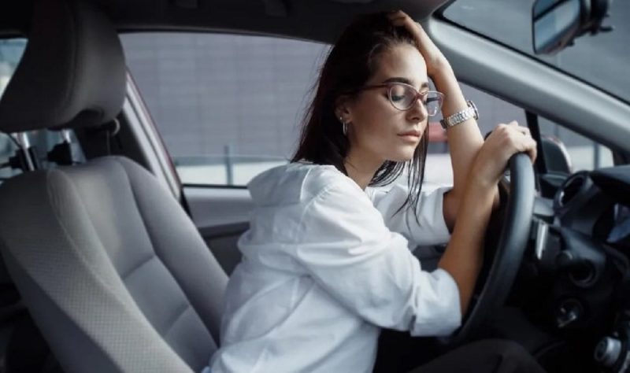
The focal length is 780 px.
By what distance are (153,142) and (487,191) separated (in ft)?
5.72

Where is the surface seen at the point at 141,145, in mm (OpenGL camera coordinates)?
(-586, 137, -2617)

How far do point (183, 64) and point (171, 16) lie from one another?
2.31 m

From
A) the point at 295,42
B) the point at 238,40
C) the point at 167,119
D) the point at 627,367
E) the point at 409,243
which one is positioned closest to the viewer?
the point at 627,367

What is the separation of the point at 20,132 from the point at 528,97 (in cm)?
100

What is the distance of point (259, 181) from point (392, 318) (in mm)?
331

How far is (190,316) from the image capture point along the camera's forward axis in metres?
1.67

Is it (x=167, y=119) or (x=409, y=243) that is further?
(x=167, y=119)

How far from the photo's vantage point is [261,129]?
4422 mm

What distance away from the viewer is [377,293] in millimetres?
1146

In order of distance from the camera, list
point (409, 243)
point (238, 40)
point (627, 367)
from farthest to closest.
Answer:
point (238, 40) → point (409, 243) → point (627, 367)

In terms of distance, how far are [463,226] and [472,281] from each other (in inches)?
3.4

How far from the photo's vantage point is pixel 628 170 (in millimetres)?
1357

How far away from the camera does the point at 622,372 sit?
116 centimetres

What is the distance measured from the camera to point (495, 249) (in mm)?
1133

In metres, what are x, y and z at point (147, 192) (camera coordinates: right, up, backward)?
(-0.39, -0.01, -1.80)

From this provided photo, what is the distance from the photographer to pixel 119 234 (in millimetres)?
1594

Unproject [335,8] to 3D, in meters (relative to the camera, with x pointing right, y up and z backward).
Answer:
(0.04, 0.37, -1.60)

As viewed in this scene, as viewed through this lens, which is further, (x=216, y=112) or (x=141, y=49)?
(x=216, y=112)

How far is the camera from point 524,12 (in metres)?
1.75

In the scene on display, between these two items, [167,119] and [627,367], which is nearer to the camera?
[627,367]

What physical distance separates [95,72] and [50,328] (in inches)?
21.6

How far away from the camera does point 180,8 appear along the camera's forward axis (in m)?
2.00
